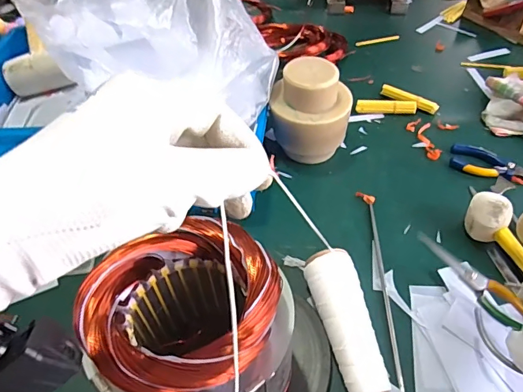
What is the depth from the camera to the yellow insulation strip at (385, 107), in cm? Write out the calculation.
Edge pixels: (354, 106), (417, 107)
Real size across the view ~ 10.3 cm
Size in pixels = sqrt((417 - 354)**2 + (107 - 106)**2) = 63 px
Focal length ~ 430 px
Depth = focal length * real size / size in pixels = 430 * 10.3 / 63 = 70.3 cm
